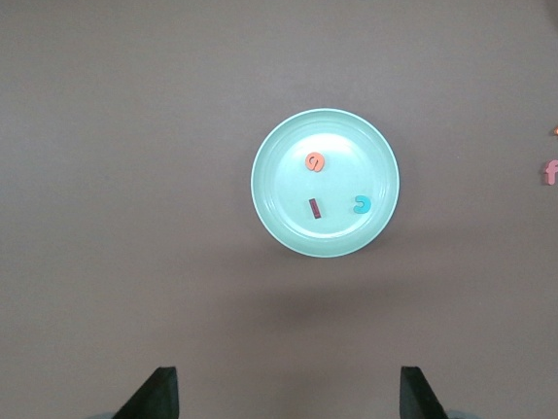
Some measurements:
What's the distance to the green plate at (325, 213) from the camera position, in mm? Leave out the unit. 528
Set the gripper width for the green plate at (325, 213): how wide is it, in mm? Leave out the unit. 197
